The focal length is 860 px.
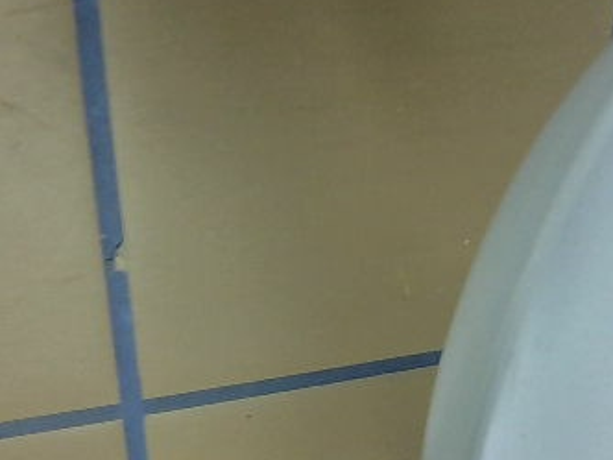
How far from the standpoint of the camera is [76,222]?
14.90 inches

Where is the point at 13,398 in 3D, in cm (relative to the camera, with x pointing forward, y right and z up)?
(41.2, -13.7, -7.9)

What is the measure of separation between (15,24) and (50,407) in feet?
0.604

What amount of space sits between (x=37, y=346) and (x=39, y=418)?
0.135 feet

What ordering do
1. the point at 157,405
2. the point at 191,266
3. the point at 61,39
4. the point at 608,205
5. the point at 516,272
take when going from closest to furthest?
the point at 516,272
the point at 608,205
the point at 61,39
the point at 191,266
the point at 157,405

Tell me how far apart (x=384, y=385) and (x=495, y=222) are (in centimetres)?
32.8

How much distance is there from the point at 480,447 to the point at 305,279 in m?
0.291

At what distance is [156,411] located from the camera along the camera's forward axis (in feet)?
1.425

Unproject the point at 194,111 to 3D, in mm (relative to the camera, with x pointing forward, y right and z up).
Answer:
(367, -47, 50)

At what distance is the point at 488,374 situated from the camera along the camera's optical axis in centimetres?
12.6

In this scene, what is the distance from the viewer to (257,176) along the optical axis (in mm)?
388

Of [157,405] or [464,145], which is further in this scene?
[157,405]

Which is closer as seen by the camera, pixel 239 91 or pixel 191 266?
pixel 239 91

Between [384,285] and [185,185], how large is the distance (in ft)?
0.379

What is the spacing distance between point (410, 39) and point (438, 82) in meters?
0.025

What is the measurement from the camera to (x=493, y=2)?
0.374 meters

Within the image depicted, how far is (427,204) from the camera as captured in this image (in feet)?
1.362

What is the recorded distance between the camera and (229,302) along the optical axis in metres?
0.415

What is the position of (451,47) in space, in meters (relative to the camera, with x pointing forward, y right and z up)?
(0.380, 0.065, 0.082)

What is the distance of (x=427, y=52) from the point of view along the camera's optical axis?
378 millimetres

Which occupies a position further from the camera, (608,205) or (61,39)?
(61,39)

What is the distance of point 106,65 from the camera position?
1.147ft

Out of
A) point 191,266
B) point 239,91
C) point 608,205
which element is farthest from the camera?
point 191,266
